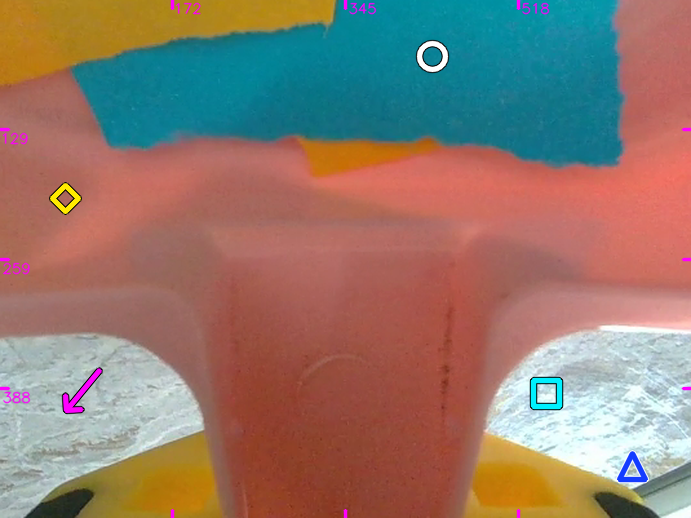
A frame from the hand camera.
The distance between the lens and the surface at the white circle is 2.4in.
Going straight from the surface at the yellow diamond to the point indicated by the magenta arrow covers 3.8in.
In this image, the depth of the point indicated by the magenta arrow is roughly 5.2in.
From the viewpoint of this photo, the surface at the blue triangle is 7.1in away.
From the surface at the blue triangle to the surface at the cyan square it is 2.5in.
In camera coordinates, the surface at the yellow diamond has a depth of 2.4in.
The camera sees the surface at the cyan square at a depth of 5.8in.
